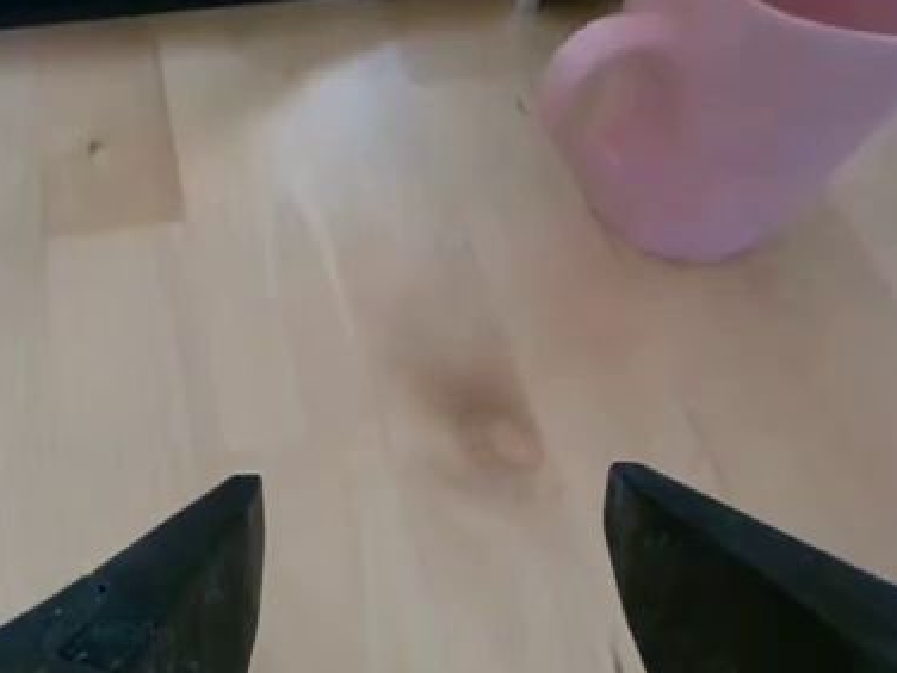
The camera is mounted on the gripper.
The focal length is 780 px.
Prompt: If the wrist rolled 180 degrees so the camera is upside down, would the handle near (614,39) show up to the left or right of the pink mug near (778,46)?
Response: right

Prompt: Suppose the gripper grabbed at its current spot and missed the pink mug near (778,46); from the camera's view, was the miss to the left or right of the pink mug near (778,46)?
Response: left

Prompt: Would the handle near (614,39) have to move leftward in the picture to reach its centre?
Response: yes

